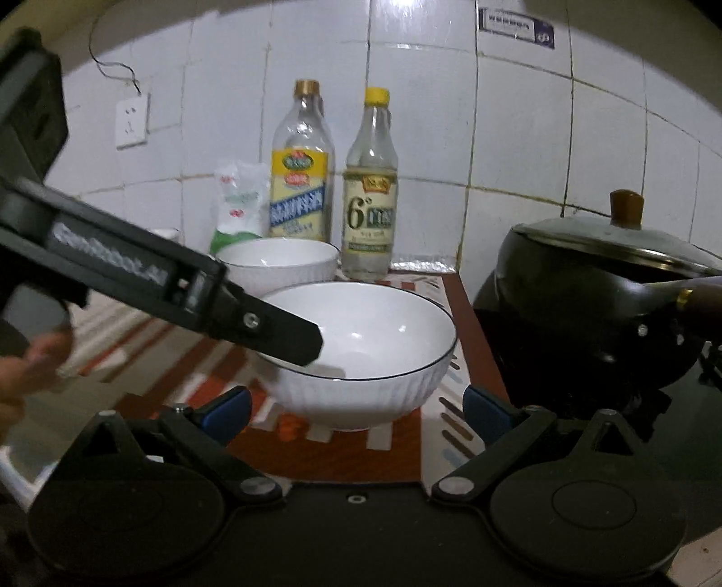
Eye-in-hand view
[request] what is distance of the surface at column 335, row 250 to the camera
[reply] 328 millimetres, roughly.
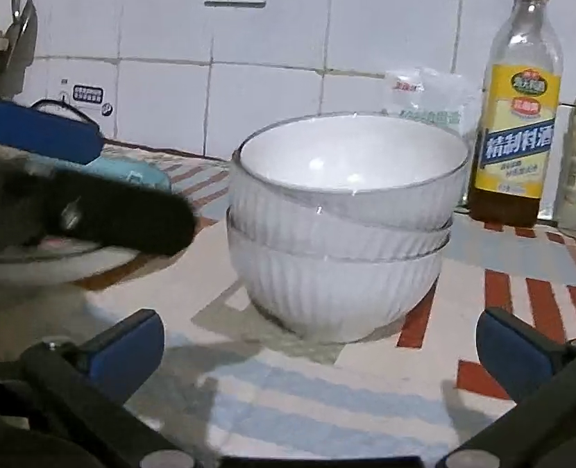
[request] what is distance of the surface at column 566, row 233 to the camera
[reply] 478 millimetres, roughly.
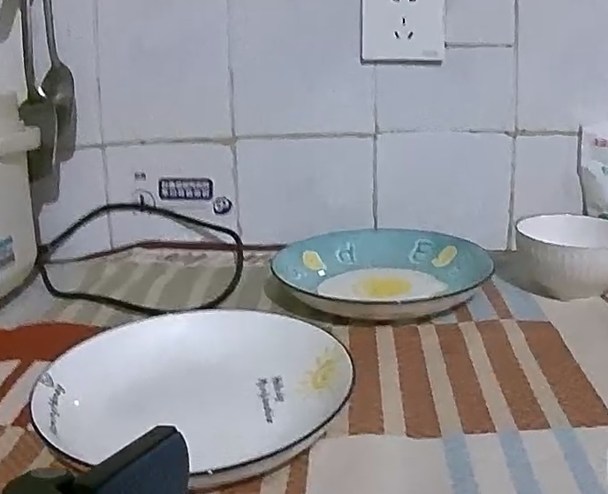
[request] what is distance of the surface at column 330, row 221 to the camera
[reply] 721 millimetres, roughly.
